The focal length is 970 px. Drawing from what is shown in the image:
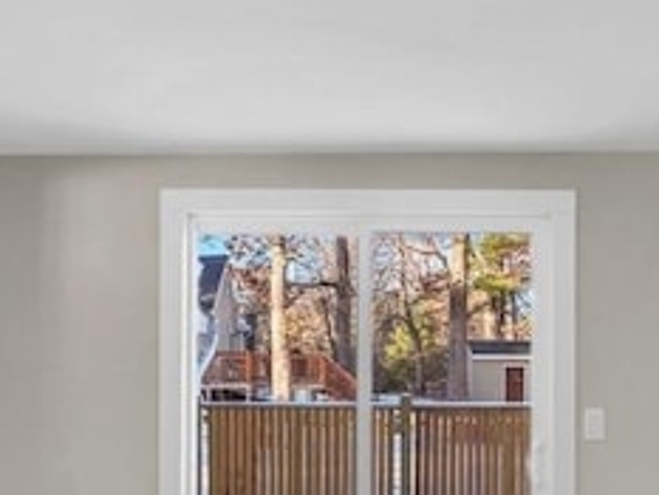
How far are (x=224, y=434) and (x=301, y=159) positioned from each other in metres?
1.21

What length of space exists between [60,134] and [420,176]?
139 cm

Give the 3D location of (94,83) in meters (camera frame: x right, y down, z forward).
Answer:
(-0.72, -0.49, 3.16)

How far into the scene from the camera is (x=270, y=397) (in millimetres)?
4155

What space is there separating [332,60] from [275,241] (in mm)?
1427

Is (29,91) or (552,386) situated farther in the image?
(552,386)

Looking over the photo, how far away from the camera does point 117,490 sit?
393 centimetres

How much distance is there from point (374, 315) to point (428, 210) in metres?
0.49

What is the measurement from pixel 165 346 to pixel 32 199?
811 millimetres

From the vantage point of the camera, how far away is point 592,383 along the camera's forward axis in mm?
3857

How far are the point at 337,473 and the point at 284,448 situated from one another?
0.26m

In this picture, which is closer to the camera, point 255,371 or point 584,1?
point 584,1

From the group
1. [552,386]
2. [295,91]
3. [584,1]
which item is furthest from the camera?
[552,386]

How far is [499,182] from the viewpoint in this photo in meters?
3.99

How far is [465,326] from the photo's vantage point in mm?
4114

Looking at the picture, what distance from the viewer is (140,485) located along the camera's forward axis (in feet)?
12.9

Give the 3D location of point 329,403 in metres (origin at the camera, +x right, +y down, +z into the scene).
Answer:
(0.00, 0.67, 4.09)

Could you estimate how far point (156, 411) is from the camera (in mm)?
3967

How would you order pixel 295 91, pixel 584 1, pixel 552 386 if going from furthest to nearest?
pixel 552 386, pixel 295 91, pixel 584 1

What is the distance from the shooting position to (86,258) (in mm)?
4078

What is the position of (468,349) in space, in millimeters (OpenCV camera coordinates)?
(596, 440, 4104)

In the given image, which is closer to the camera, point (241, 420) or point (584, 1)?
point (584, 1)

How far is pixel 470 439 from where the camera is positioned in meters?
4.05
